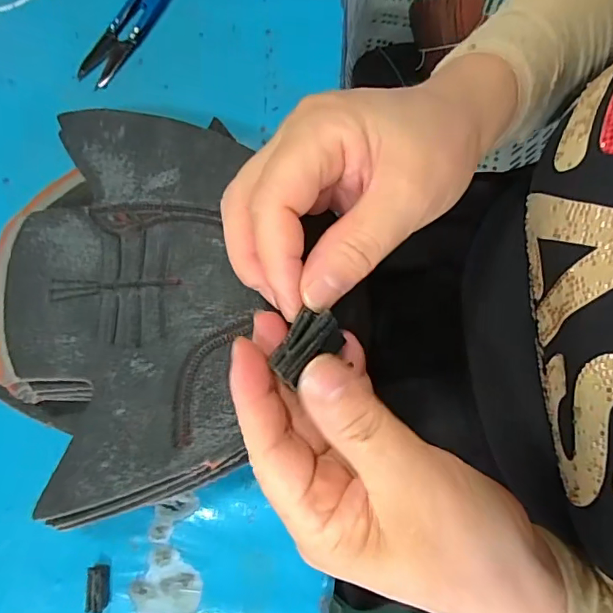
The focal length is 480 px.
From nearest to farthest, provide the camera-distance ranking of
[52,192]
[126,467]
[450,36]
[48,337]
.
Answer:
[126,467] → [48,337] → [52,192] → [450,36]

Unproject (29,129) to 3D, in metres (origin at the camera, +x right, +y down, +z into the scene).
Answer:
(-0.174, -0.111, 0.304)

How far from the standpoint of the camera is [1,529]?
0.250 m

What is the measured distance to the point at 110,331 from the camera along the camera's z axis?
0.770ft

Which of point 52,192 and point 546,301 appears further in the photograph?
point 52,192

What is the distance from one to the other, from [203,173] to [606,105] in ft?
0.592

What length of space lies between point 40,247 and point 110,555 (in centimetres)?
16.3

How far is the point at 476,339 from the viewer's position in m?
0.270

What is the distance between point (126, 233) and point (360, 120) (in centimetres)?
13.6

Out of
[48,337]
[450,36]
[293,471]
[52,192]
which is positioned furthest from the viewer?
[450,36]

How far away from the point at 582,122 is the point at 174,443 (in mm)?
218

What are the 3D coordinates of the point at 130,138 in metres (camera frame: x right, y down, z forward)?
(-0.094, -0.089, 0.259)

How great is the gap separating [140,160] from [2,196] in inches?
4.27

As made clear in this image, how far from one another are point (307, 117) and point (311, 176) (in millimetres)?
22

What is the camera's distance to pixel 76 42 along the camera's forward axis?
0.318 metres

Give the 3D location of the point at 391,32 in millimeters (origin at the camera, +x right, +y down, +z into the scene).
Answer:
(209, -678, 1225)

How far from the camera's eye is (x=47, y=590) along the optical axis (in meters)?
0.245

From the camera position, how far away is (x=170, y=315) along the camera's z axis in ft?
0.776

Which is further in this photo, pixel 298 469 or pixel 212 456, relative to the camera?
pixel 212 456

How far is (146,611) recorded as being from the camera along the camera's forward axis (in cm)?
24.0

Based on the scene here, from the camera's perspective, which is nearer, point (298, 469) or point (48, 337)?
point (298, 469)

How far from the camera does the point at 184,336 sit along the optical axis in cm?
23.3

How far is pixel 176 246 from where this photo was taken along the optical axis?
245mm
